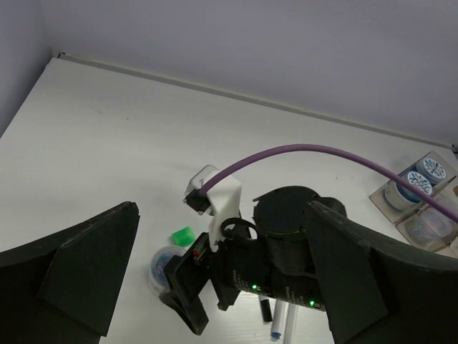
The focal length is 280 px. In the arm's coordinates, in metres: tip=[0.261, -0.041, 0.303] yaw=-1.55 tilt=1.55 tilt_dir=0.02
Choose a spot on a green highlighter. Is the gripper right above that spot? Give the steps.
Green highlighter: pixel (183, 238)
Going straight down, the gripper lands at: (180, 288)
Error right in the picture ≈ 0.009 m
Error up in the picture ≈ 0.111 m
Picture right, in the arm's axes = (cos(yaw), sin(yaw)) = (cos(-1.55), sin(-1.55)) = (0.021, -1.000)
Picture up, in the arm's axes = (-sin(yaw), cos(yaw)) = (1.000, 0.021)
Move = error right × picture right + error up × picture up = 0.009 × (0.021, -1.000) + 0.111 × (1.000, 0.021) = (0.111, -0.007) m
New position = tip + move = (0.261, -0.041) + (0.111, -0.007) = (0.372, -0.048) m
Distance to move = √(0.111² + (-0.007)²) = 0.111 m
Lined up (within 0.02 m)? 0.111 ≥ 0.02, so no
